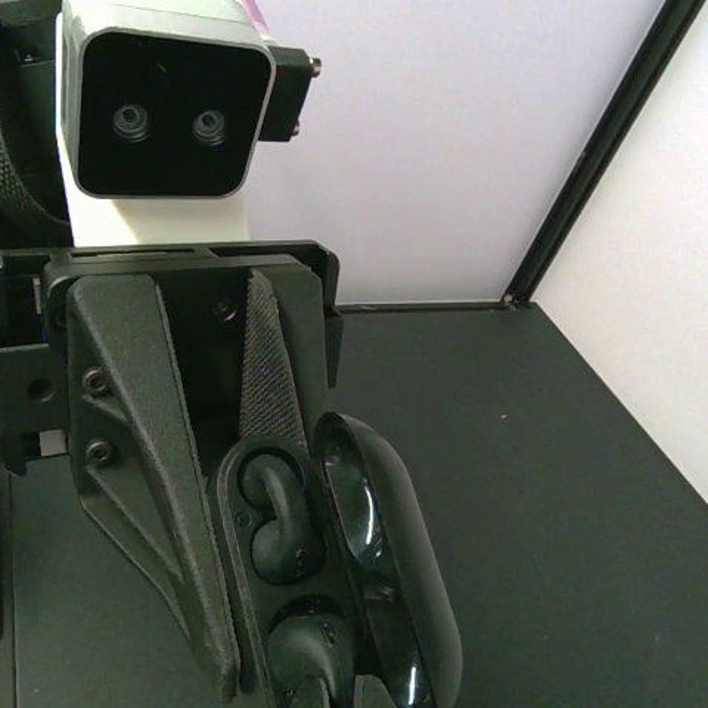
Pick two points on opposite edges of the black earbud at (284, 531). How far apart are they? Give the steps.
Actual span ≈ 2.5 cm
Endpoints: (273, 456), (292, 581)
Span in the image = √((292 - 273)² + (581 - 456)²) = 126 px
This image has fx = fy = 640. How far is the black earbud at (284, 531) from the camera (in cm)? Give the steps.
Depth = focal length × actual span / span in the image = 640 × 2.5 / 126 = 12.7 cm
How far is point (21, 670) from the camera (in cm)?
41.8
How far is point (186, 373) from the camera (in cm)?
16.5
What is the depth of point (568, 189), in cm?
87.4
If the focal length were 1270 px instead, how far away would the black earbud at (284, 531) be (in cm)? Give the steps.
Depth = focal length × actual span / span in the image = 1270 × 2.5 / 126 = 25.2 cm
